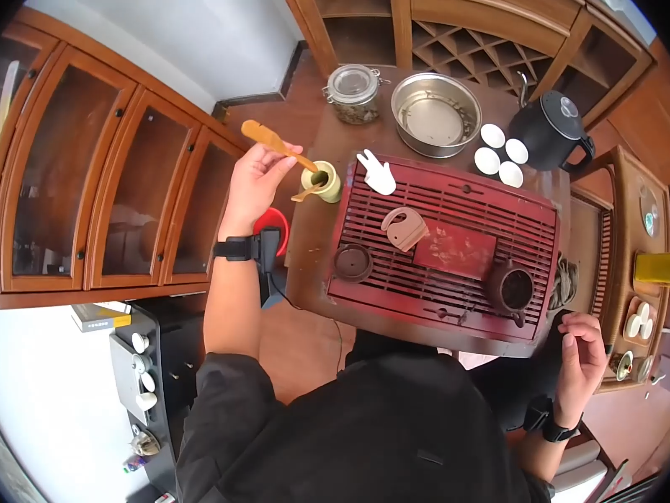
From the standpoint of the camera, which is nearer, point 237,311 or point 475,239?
point 237,311

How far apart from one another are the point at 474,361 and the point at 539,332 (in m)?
0.73

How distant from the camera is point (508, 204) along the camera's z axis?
380 millimetres

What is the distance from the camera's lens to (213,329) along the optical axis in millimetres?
343

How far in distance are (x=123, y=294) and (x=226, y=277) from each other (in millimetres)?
832

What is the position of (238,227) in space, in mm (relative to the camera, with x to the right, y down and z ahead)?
(-135, -35, 345)

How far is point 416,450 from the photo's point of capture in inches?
8.11

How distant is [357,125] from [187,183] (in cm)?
77.3

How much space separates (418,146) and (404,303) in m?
0.31

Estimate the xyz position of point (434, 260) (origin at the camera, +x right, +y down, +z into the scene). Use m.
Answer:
(0.166, 0.015, 0.407)

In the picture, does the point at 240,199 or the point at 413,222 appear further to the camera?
the point at 413,222

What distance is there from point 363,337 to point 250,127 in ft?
1.75

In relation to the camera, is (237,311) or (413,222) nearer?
(237,311)

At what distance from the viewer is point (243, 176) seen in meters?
0.33

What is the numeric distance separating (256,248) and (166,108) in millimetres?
802

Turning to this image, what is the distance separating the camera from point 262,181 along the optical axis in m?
0.34

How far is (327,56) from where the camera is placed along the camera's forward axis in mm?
929

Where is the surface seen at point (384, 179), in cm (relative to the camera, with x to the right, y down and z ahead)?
(8.3, -12.0, 41.5)

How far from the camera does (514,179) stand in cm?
38.4

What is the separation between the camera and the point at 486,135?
0.40 metres

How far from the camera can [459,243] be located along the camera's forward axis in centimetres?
39.7
